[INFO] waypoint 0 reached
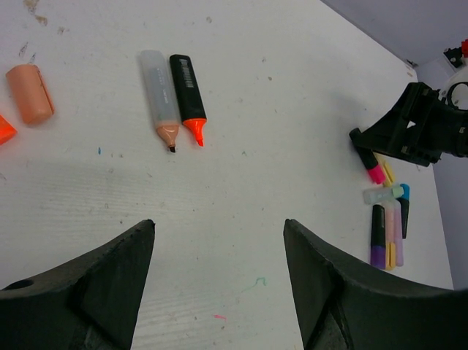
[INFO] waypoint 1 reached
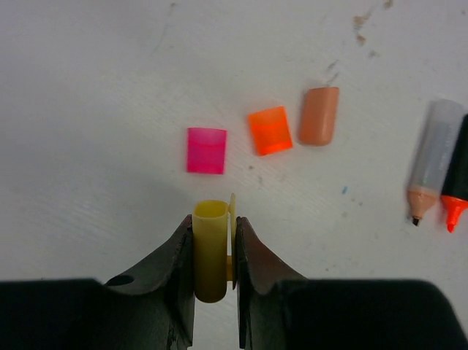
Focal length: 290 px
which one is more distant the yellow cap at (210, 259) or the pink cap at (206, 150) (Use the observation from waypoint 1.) the pink cap
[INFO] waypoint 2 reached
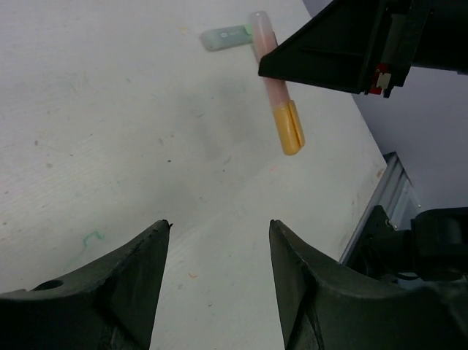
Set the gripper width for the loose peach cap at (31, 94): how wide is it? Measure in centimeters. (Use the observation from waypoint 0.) approximately 2.5 cm
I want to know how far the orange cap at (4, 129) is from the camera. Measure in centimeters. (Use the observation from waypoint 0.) approximately 19.7 cm
